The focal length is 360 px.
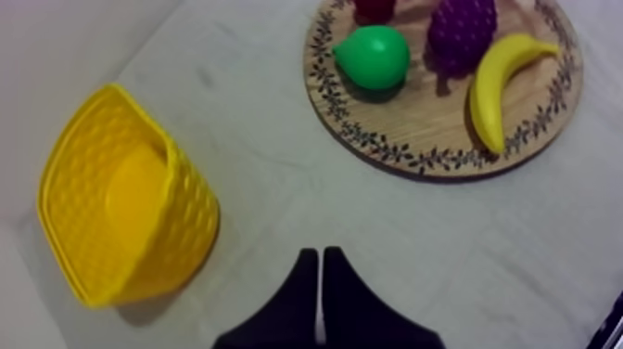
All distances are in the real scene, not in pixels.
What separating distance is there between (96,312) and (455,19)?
0.583 metres

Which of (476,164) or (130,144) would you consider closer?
(476,164)

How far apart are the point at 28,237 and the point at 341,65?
25.34 inches

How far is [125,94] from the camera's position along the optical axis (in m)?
0.350

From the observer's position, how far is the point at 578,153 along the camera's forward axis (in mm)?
284

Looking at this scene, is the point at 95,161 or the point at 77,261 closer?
the point at 77,261

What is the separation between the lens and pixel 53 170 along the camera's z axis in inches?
14.88

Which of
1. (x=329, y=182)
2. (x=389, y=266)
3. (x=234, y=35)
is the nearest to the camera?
(x=389, y=266)

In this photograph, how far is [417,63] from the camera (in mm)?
370

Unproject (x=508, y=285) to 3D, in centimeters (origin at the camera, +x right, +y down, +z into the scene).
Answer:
(17.8, 9.7, 27.7)

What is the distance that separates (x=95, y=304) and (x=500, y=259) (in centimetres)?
37.8

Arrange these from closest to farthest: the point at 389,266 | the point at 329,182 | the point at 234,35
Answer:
the point at 389,266
the point at 329,182
the point at 234,35

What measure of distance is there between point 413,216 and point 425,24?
9.01 inches

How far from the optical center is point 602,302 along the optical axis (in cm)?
23.7

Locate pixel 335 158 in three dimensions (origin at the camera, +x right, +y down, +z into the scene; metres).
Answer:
(0.025, -0.020, 0.371)

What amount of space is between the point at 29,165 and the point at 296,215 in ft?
1.712

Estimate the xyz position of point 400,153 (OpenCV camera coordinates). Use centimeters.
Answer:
(8.5, -2.3, 33.8)

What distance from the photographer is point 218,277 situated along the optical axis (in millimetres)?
375

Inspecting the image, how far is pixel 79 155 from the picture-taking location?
1.332ft

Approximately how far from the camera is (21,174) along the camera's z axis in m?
0.501

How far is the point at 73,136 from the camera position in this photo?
1.275 feet

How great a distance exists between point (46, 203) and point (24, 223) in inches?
11.60

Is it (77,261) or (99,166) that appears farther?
(99,166)
